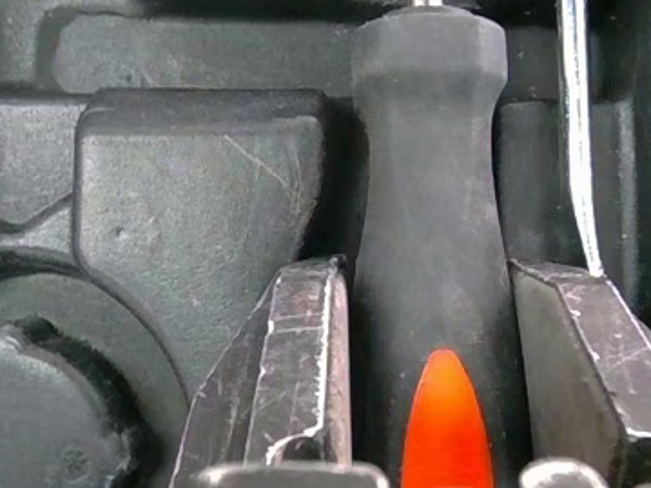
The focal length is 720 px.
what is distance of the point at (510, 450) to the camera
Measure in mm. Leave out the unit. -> 82
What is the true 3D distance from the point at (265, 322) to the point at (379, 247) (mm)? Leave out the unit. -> 19
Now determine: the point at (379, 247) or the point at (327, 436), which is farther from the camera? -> point at (379, 247)
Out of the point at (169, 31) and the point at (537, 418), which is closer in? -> point at (537, 418)
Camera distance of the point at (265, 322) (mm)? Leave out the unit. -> 77
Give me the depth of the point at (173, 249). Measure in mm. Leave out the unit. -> 93
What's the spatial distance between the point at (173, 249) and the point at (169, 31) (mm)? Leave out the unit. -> 38
